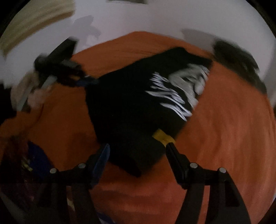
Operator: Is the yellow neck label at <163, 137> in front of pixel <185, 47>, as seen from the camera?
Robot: yes
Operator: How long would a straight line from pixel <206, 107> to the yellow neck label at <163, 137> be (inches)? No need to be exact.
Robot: Looks like 7 inches.
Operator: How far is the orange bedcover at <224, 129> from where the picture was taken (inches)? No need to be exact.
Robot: Looks like 9 inches.
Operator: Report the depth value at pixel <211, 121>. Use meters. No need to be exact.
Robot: It's roughly 0.24 meters from the lens.
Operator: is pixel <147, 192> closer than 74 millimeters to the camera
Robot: no
